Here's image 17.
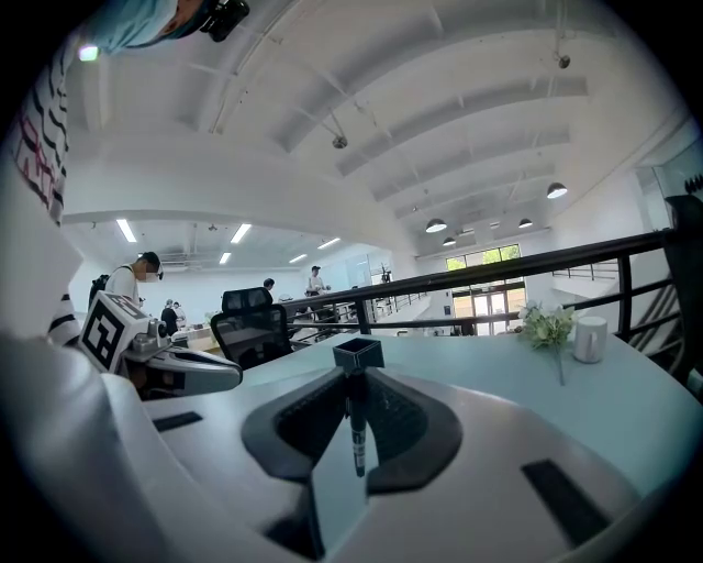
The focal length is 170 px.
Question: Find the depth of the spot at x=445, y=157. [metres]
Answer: Roughly 3.23 metres

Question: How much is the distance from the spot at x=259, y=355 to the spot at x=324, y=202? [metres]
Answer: Roughly 3.08 metres

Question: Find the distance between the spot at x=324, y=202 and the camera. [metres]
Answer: Roughly 3.18 metres

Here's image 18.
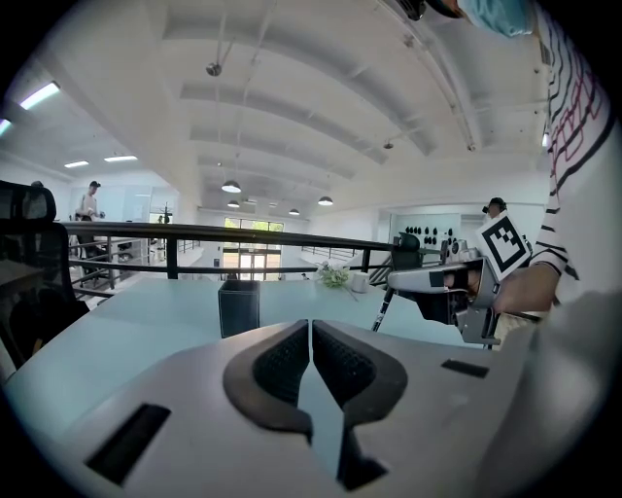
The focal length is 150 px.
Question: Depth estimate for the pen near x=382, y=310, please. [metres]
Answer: Roughly 0.19 metres

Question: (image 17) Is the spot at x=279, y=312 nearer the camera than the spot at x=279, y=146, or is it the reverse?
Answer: The spot at x=279, y=312

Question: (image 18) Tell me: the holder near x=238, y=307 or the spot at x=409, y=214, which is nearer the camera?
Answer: The holder near x=238, y=307

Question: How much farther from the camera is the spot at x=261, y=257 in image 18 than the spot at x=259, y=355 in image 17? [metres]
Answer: 6.42 metres

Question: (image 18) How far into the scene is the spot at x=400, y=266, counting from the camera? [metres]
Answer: Roughly 1.23 metres

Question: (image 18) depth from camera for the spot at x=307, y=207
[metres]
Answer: Roughly 7.31 metres

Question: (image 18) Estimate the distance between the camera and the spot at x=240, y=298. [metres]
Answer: Roughly 0.29 metres

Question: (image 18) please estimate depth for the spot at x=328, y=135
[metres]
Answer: Roughly 3.36 metres

